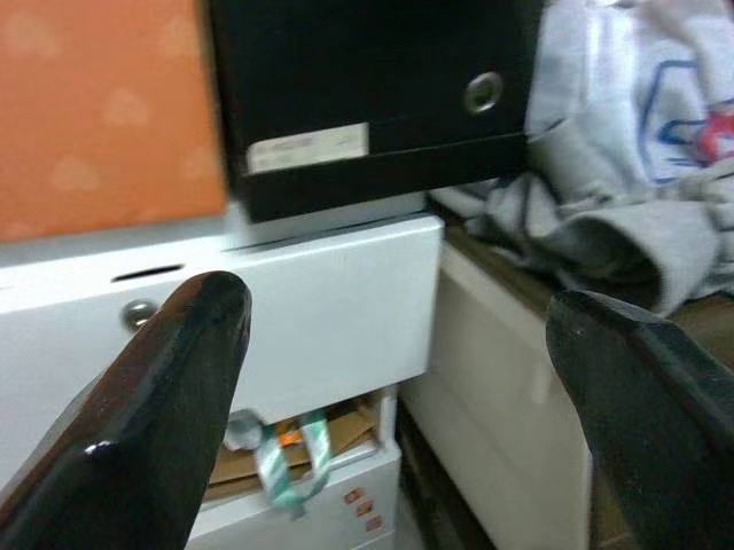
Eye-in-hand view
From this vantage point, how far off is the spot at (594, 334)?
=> The distance from the camera to the spot at (594, 334) is 84mm.
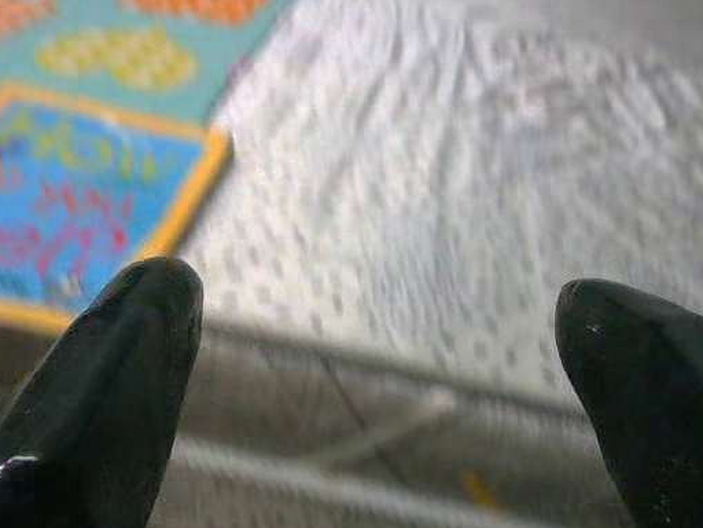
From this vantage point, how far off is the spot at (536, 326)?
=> The distance from the camera to the spot at (536, 326) is 305mm.
